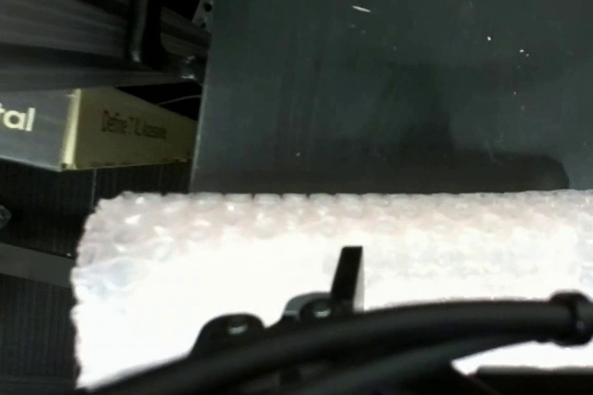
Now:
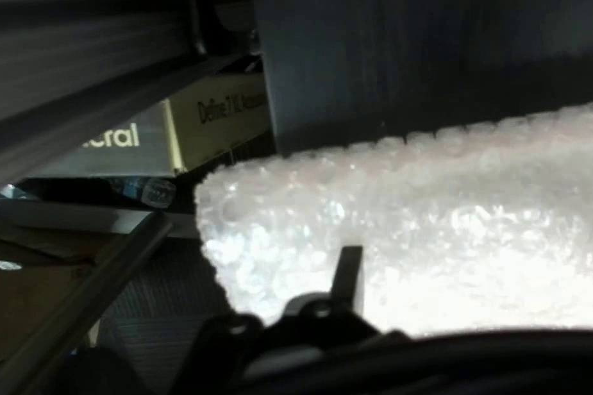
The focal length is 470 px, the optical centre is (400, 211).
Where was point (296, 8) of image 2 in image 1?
[246, 47]
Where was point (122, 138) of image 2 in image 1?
[13, 119]
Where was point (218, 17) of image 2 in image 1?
[161, 39]
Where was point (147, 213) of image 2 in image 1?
out of view
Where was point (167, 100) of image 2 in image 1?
[77, 95]
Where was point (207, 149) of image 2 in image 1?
[99, 157]
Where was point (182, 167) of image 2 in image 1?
[71, 164]
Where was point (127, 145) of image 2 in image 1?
[17, 128]
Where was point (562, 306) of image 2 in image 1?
hidden
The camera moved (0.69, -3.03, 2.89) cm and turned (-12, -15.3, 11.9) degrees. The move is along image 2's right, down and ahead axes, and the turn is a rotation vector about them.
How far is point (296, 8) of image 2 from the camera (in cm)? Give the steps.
Match in image 1: (246, 47)
Lens distortion: small
Without the rotation = (246, 47) rotated by (12, 15.3, -11.9) degrees = (327, -34)
Disparity in y = -34 − 8 = -42 px
Pixels from centre = -34 − 211 = -245 px
Depth = (focal length × move down − pixels from centre × move ahead) / disparity = (470 × (-3.03) − (-245) × 2.89) / (-42) = (-1424.1 − (-708.05)) / (-42) = -716.05 / (-42) = 17.0 cm
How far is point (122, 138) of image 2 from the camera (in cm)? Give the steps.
Match in image 1: (13, 119)
Lens distortion: small
Without the rotation = (13, 119) rotated by (12, 15.3, -11.9) degrees = (160, 98)
Disparity in y = 98 − 138 = -40 px
Pixels from centre = 98 − 211 = -113 px
Depth = (focal length × move down − pixels from centre × move ahead) / disparity = (470 × (-3.03) − (-113) × 2.89) / (-40) = (-1424.1 − (-326.57)) / (-40) = -1097.53 / (-40) = 27.4 cm
